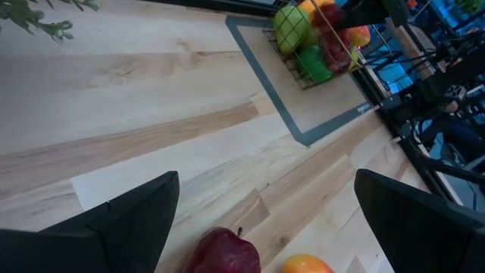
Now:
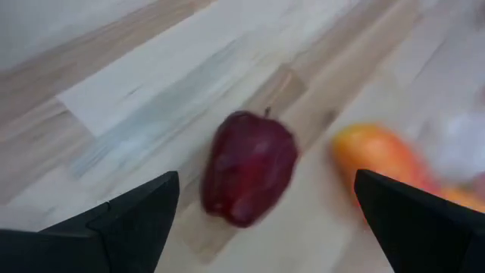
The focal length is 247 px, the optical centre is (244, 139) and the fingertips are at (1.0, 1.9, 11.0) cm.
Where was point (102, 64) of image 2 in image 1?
[119, 160]
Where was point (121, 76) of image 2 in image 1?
[130, 173]
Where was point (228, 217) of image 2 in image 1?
out of view
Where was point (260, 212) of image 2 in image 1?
out of view
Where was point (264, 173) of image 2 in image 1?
out of view
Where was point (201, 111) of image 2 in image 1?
[186, 216]
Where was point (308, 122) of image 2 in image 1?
[266, 244]
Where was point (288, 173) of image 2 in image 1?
out of view
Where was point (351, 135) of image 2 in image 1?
[298, 263]
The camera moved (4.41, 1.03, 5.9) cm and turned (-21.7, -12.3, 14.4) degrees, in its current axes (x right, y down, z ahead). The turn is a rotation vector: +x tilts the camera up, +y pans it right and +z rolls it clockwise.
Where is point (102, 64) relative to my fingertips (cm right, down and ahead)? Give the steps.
Match in image 1: (119, 160)
Lens distortion: small
Corrected for the turn = (119, 160) rotated by (21.7, 12.3, -14.4) degrees = (175, 90)
Shift in x = 175 - 102 = 73 px
Pixels from centre = 175 - 244 = -69 px
Depth = (focal length × move right - pixels from centre × move ahead) / shift = (247 × 4.41 - (-69) × 5.9) / 73 = (1089.27 - (-407.1)) / 73 = 1496.37 / 73 = 20.5 cm
Right of the camera ≈ -12.0 cm
Down from the camera ≈ -6.2 cm
From the fingertips = (right, down, depth) - fingertips = (-12.0, -6.2, 20.5) - (1.0, 1.9, 11.0) = (-13.0, -8.1, 9.5) cm
Would the fingertips close on that exact spot? no
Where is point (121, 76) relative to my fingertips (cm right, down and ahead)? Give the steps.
Match in image 1: (130, 173)
Lens distortion: small
Corrected for the turn = (130, 173) rotated by (21.7, 12.3, -14.4) degrees = (189, 99)
Shift in x = 189 - 121 = 68 px
Pixels from centre = 189 - 244 = -55 px
Depth = (focal length × move right - pixels from centre × move ahead) / shift = (247 × 4.41 - (-55) × 5.9) / 68 = (1089.27 - (-324.5)) / 68 = 1413.77 / 68 = 20.8 cm
Right of the camera = (x - centre x) × depth / focal length = (121 - 244) × 20.8 / 247 = -10.4 cm
Down from the camera = (y - centre y) × depth / focal length = (76 - 139) × 20.8 / 247 = -5.3 cm
From the fingertips = (right, down, depth) - fingertips = (-10.4, -5.3, 20.8) - (1.0, 1.9, 11.0) = (-11.4, -7.2, 9.8) cm
Would the fingertips close on that exact spot? no
